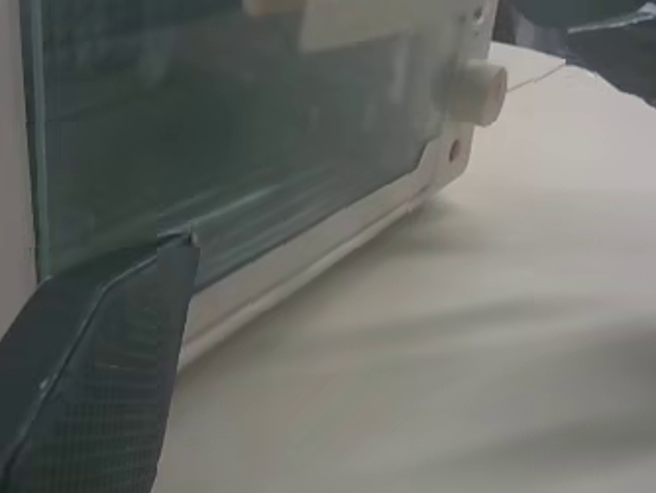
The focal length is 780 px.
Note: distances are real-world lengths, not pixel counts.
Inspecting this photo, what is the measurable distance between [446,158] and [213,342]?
0.183 meters

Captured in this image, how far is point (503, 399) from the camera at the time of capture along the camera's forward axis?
0.303 meters

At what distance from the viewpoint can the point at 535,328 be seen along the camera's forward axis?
34.4cm

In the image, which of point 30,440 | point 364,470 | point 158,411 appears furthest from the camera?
point 364,470

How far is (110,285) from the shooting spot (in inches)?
3.08

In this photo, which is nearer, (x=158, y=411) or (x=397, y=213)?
(x=158, y=411)

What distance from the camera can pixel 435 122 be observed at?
0.385 metres

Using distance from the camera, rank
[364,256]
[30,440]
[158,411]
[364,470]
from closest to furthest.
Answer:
[30,440], [158,411], [364,470], [364,256]

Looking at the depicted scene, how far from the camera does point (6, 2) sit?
0.171 metres

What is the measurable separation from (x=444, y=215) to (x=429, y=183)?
0.097ft

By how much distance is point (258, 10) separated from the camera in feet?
0.769

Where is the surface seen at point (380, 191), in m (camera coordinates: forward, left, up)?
(0.365, -0.025, 0.026)

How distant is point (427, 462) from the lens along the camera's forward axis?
27.1cm

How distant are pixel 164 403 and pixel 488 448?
0.211m

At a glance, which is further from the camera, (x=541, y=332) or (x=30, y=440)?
(x=541, y=332)

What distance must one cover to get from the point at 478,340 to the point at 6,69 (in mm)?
222

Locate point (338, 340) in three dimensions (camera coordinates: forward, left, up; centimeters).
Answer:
(32.4, -0.5, -3.9)

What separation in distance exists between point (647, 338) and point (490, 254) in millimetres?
90

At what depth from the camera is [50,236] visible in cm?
20.2

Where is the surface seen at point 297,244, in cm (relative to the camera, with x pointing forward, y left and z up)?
(32.0, 1.2, 0.1)

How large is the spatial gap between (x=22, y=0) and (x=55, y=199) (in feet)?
0.168

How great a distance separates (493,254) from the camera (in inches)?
15.60

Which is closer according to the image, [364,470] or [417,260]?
[364,470]
